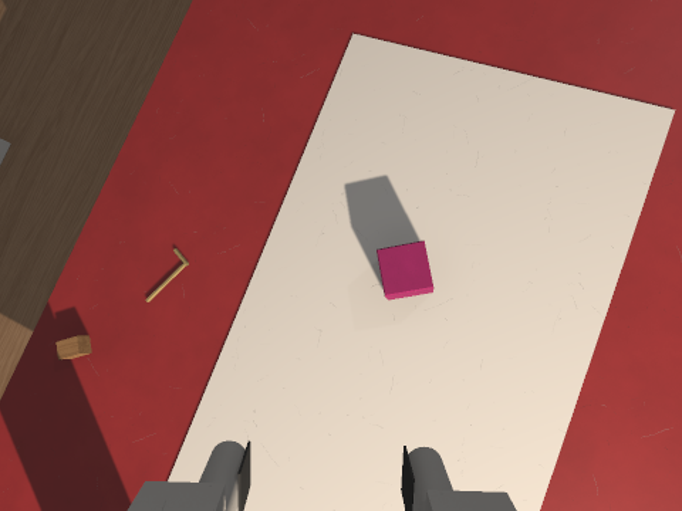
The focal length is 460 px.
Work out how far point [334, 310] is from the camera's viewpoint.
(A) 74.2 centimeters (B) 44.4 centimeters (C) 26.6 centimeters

(B)

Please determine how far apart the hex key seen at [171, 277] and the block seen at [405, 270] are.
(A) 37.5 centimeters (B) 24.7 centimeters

(B)

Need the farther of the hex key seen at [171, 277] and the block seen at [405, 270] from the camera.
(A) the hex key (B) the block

(A)

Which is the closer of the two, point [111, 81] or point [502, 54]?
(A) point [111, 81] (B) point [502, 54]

(B)

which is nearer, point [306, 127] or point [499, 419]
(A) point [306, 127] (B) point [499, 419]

(B)

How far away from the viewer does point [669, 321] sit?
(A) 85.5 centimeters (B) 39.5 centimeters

(B)

